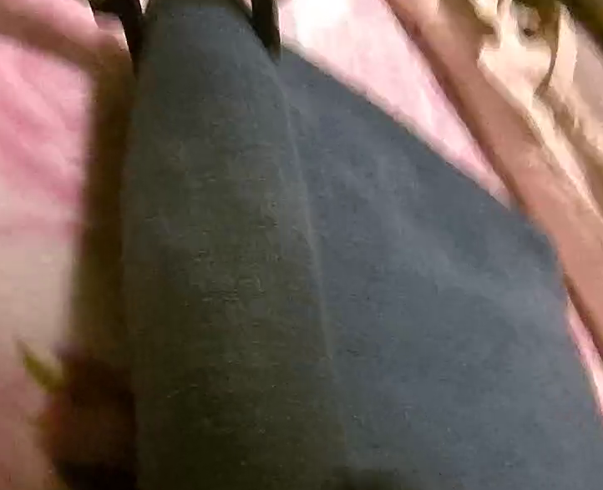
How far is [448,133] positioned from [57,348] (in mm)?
399

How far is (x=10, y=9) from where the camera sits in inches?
7.79

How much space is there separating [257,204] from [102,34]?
0.13 meters

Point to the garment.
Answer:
(322, 272)

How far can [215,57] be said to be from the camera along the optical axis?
0.604ft

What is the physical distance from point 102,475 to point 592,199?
1.798 feet

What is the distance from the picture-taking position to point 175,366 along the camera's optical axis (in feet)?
0.41

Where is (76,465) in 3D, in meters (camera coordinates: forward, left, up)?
(0.150, 0.058, -0.057)

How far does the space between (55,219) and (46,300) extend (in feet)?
0.09

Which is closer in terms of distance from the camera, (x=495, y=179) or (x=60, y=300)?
(x=60, y=300)

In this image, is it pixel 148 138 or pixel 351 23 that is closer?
pixel 148 138

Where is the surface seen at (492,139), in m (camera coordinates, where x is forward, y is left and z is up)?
(0.556, -0.175, 0.098)

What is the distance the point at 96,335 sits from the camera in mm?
174

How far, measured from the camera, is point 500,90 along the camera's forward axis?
20.60 inches

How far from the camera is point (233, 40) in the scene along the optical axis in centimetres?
19.4

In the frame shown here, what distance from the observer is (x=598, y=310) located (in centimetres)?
63.7

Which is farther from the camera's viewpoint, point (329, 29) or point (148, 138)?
point (329, 29)

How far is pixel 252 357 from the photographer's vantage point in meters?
0.12
